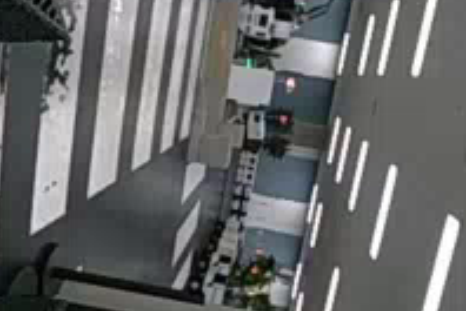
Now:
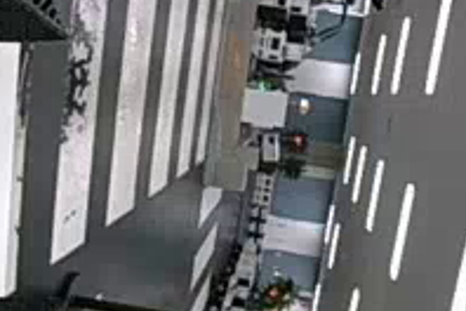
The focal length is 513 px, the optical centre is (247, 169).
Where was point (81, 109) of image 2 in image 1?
[62, 78]
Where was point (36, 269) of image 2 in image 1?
[15, 240]
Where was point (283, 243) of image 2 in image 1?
[266, 222]
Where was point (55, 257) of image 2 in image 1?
[34, 228]
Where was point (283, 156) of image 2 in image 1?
[268, 135]
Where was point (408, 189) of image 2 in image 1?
[391, 171]
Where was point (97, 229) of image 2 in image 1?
[78, 202]
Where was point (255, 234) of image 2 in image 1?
[238, 212]
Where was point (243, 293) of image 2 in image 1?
[225, 269]
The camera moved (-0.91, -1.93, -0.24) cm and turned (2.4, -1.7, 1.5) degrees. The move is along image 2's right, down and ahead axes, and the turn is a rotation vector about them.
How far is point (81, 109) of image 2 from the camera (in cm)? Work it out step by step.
Match in image 1: (62, 78)
Lens distortion: small
With the camera's turn undone = (62, 78) rotated by (-2.4, 1.7, -1.5) degrees = (78, 105)
Disparity in y = 105 - 109 = -4 px, too small to triangulate
Depth: about 263.8 cm
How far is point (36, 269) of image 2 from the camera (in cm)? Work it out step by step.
Match in image 1: (15, 240)
Lens distortion: small
With the camera's turn undone = (15, 240) rotated by (-2.4, 1.7, -1.5) degrees = (34, 267)
Disparity in x = 34 - 36 = -2 px, too small to triangulate
Depth: about 241.5 cm
